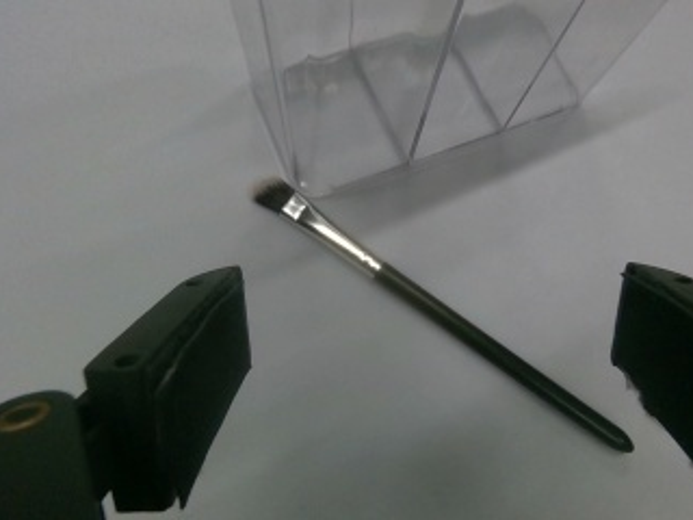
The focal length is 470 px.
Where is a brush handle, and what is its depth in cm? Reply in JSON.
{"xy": [406, 289], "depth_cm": 16.6}
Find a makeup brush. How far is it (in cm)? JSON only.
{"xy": [278, 198], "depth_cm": 17.2}
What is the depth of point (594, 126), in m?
0.197
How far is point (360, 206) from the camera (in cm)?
17.5
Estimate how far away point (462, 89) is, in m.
0.145
